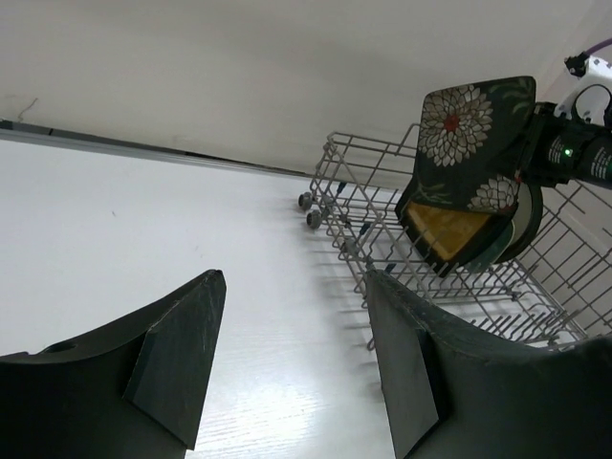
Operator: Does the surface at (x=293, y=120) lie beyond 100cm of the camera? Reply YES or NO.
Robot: NO
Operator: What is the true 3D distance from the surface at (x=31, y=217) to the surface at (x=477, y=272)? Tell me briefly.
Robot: Roughly 70.5cm.
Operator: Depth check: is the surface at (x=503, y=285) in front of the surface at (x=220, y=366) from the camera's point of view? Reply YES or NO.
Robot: NO
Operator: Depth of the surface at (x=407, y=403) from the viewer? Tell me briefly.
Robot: 9.2cm from the camera.
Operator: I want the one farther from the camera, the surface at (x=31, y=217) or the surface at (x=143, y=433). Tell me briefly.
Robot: The surface at (x=31, y=217), by depth.
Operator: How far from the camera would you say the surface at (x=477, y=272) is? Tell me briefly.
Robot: Around 67.2cm.
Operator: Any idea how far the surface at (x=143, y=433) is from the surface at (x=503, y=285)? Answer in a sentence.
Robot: It comes to 83.9cm.
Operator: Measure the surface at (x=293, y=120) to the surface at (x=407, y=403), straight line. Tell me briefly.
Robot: Approximately 72.3cm.
